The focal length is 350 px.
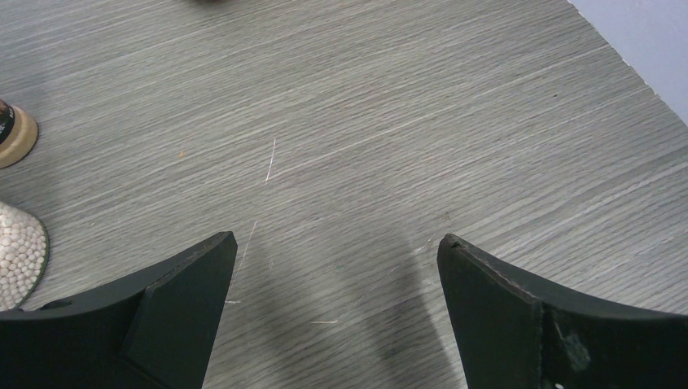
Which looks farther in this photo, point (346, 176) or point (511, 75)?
point (511, 75)

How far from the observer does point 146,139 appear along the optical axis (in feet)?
0.691

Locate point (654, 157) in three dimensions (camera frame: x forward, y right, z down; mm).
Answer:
(203, 179, -21)

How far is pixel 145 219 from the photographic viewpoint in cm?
19.1

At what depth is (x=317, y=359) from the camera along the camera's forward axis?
0.164 meters

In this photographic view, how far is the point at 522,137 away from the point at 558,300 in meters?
0.155

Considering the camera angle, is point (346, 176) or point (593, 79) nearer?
point (346, 176)

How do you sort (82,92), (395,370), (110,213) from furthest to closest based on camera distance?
(82,92) > (110,213) > (395,370)

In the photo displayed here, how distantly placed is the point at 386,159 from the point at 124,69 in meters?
0.184

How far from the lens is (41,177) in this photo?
0.661ft

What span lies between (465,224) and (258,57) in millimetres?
169

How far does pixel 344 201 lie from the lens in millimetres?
194

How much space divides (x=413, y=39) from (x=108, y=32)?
0.699 feet

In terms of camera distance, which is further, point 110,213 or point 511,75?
point 511,75

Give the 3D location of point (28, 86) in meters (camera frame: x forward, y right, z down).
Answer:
(0.227, -0.206, -0.071)

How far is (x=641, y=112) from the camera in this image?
0.706 feet

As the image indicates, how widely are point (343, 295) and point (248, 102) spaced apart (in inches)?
5.19

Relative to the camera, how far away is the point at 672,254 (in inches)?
7.15

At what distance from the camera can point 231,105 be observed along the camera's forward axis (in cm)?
22.0

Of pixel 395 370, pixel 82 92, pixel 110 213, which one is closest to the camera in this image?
pixel 395 370

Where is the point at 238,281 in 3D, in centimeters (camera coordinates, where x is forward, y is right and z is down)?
(17.8, -5.3, 4.5)

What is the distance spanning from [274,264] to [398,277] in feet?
0.209

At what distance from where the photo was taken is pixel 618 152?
205 mm
